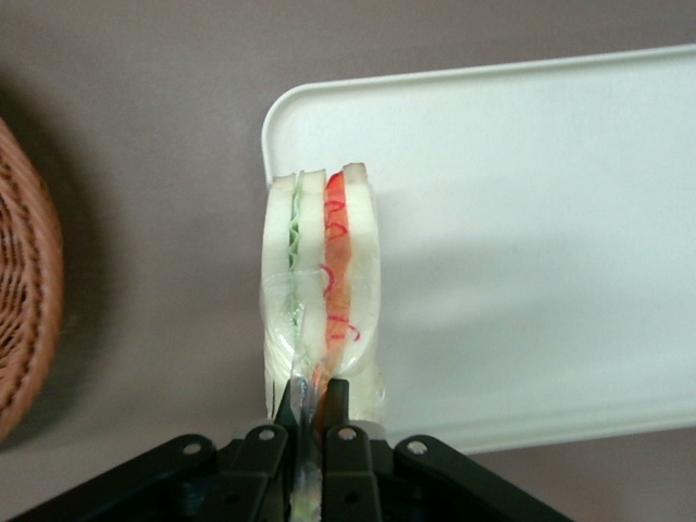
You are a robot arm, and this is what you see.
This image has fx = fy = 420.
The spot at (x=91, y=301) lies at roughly 28.6cm from the camera.
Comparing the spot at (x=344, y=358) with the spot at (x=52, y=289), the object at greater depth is the spot at (x=52, y=289).
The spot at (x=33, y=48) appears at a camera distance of 25.8cm.
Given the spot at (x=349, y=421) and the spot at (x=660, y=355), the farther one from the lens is the spot at (x=660, y=355).
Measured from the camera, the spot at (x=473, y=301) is 29.9cm away.
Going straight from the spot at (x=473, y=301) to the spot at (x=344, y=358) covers 16.6cm.
